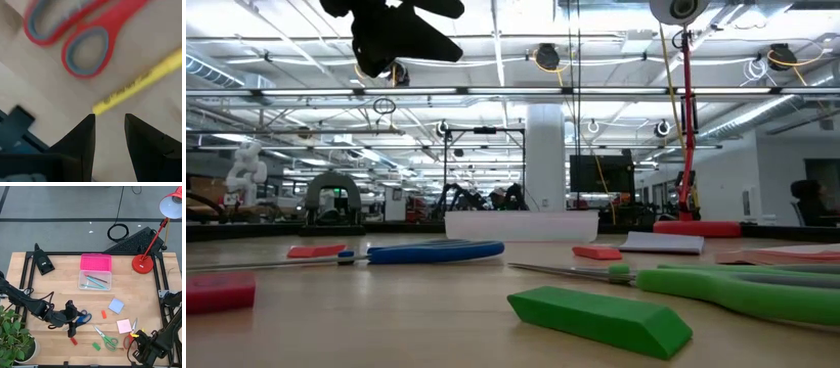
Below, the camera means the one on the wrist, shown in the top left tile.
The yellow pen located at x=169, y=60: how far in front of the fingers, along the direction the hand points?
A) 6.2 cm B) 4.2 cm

B

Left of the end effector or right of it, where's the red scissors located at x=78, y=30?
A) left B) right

A

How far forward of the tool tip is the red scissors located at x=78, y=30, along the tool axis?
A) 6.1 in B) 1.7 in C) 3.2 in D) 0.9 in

B

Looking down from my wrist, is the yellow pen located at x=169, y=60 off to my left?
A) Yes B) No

B

